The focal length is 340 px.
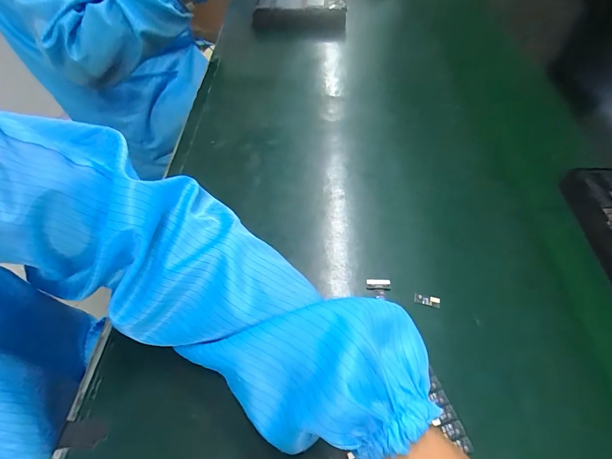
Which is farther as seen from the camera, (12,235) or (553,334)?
(553,334)

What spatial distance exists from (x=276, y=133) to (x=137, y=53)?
25.1 cm

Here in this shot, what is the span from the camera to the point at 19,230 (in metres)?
0.18

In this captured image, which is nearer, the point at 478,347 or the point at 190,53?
the point at 478,347

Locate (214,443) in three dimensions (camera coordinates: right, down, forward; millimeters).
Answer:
(-62, 144, 231)

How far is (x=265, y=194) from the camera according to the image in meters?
0.37

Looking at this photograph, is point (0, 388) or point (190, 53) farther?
point (190, 53)

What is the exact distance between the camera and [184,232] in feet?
0.76

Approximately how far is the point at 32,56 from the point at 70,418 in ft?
2.05

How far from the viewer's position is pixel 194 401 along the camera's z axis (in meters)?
0.25

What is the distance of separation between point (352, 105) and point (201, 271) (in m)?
0.32

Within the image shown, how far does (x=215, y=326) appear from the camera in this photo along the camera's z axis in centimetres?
21.0

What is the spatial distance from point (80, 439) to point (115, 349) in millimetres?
61

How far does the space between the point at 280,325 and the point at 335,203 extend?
0.18 m

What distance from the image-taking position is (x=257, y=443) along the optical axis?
226 mm

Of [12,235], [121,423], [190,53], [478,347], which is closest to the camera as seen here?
[12,235]

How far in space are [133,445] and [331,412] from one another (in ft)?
0.53

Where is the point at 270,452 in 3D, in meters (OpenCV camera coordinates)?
(-0.023, 0.145, 0.223)

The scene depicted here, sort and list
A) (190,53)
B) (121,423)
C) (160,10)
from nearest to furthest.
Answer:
(121,423) < (160,10) < (190,53)

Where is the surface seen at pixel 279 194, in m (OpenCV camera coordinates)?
(-0.028, -0.037, 0.367)

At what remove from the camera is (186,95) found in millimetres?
713

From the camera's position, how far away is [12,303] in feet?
0.76

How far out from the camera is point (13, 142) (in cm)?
18.4
